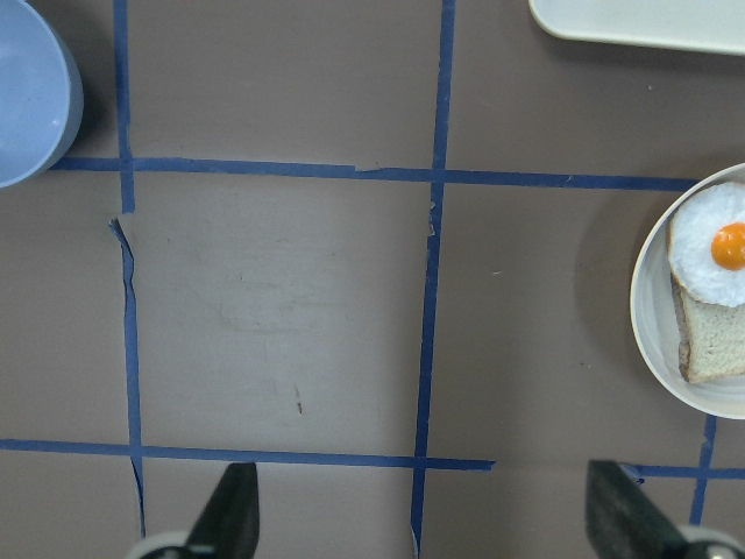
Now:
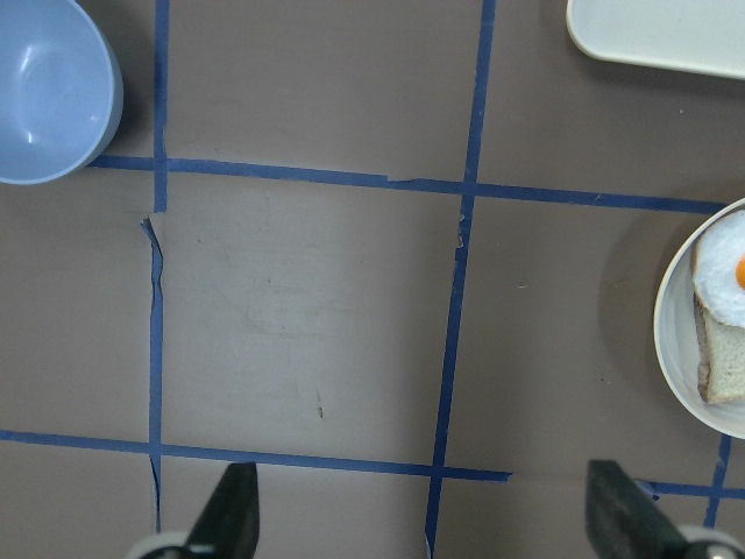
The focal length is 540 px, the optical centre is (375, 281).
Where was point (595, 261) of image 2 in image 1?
[569, 244]
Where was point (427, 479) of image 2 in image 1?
[410, 470]
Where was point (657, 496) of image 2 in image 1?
[642, 479]
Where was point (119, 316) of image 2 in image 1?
[93, 319]
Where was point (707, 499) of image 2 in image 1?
[694, 480]
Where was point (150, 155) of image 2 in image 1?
[115, 155]
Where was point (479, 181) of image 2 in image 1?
[447, 167]
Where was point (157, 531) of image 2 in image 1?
[143, 532]
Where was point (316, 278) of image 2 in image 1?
[288, 273]
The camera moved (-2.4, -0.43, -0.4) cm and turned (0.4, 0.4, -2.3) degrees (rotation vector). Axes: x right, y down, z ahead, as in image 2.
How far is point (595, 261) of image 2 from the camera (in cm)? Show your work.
Match in image 1: (569, 244)
Lens distortion: small
Without the rotation = (569, 244) rotated by (-0.4, -0.4, 2.3) degrees = (566, 256)
Parallax in x = 566 − 595 = -29 px
Pixels from centre = 566 − 375 = 191 px
Depth = (focal length × move right − pixels from centre × move ahead) ÷ parallax = (540 × (-2.4) − 191 × (-0.4)) ÷ (-29) = (-1296 − (-76.4)) ÷ (-29) = -1219.6 ÷ (-29) = 42.1 cm
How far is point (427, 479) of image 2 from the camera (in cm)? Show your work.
Match in image 1: (410, 470)
Lens distortion: small
Without the rotation = (410, 470) rotated by (-0.4, -0.4, 2.3) degrees = (399, 475)
Parallax in x = 399 − 427 = -28 px
Pixels from centre = 399 − 375 = 24 px
Depth = (focal length × move right − pixels from centre × move ahead) ÷ parallax = (540 × (-2.4) − 24 × (-0.4)) ÷ (-28) = (-1296 − (-9.6)) ÷ (-28) = -1286.4 ÷ (-28) = 45.9 cm
